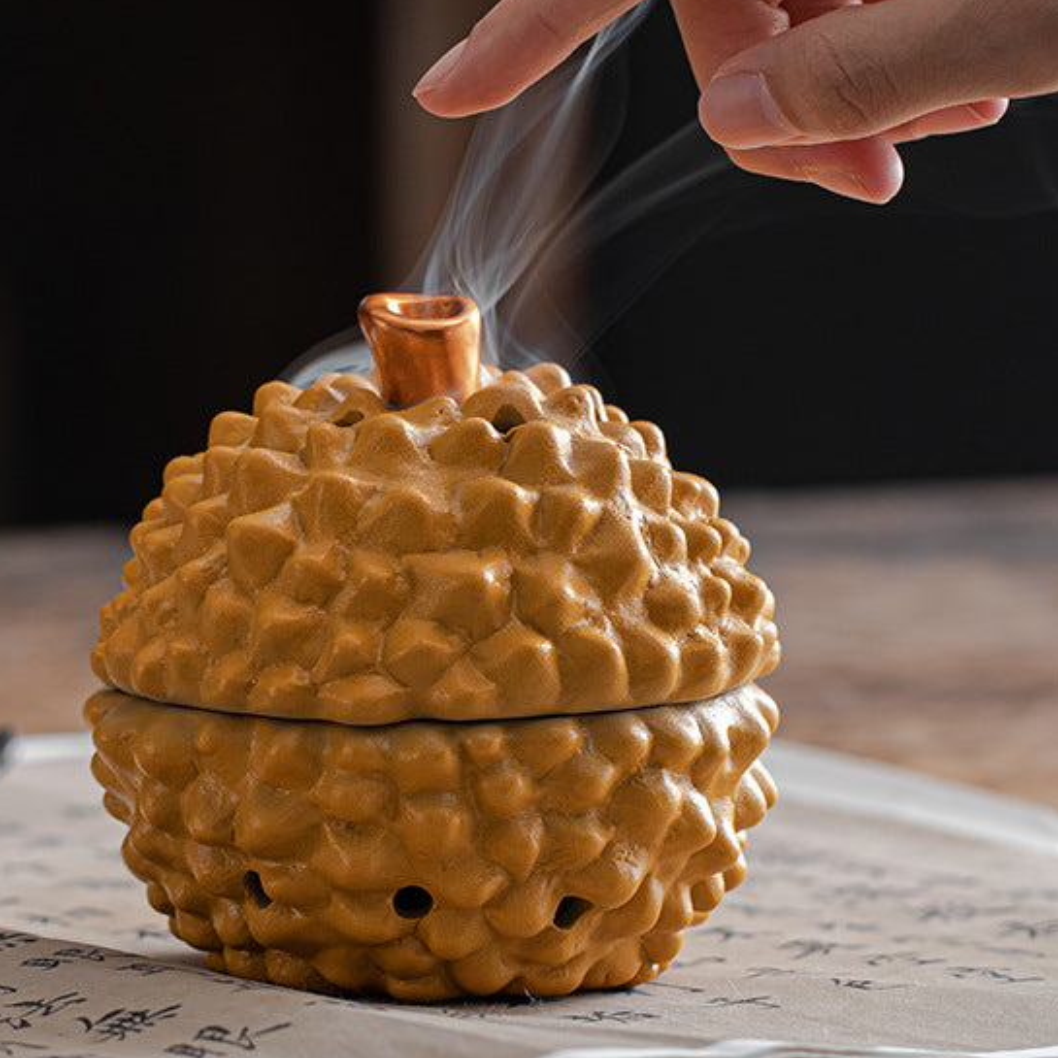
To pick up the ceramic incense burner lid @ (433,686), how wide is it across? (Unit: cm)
10.0 cm or so.
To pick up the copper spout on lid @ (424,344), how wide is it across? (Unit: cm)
1.9 cm or so.
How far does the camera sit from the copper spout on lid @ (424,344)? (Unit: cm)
It's about 49.6 cm away.
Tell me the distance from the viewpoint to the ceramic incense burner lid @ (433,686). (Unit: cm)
Roughly 46.5 cm from the viewpoint.
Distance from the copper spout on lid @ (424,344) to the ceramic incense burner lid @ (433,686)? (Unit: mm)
58 mm
